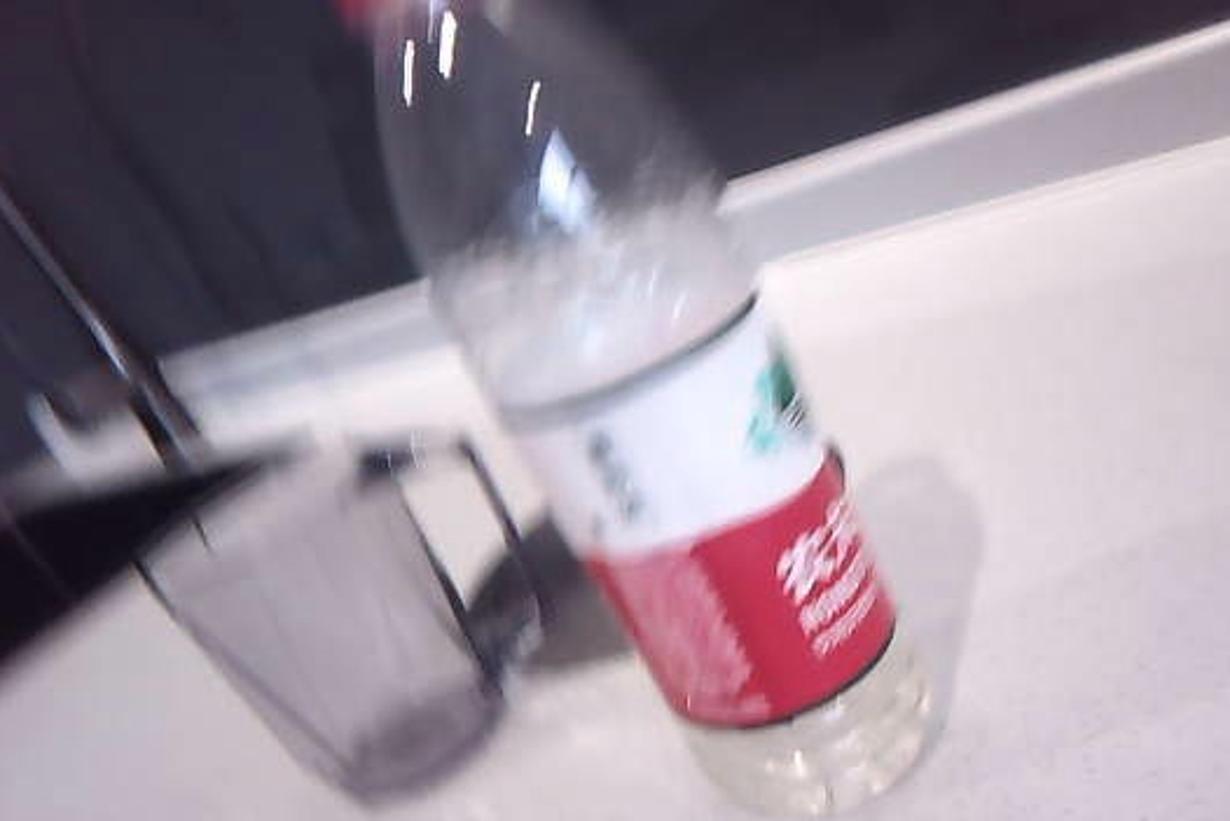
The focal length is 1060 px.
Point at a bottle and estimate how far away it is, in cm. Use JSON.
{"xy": [592, 291], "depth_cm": 19.7}
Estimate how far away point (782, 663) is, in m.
0.232
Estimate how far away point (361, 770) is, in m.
0.346
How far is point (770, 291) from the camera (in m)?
0.652
